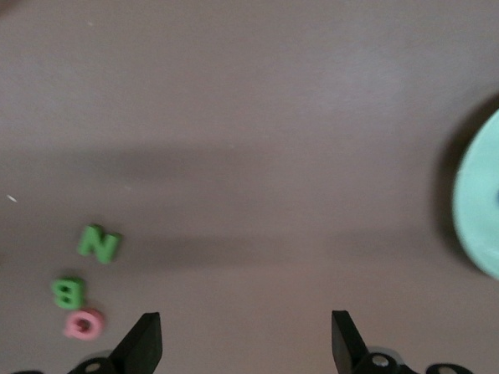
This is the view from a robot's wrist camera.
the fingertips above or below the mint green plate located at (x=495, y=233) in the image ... Below.
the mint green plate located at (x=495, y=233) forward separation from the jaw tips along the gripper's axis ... 152 mm.
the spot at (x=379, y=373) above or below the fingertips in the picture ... Below.
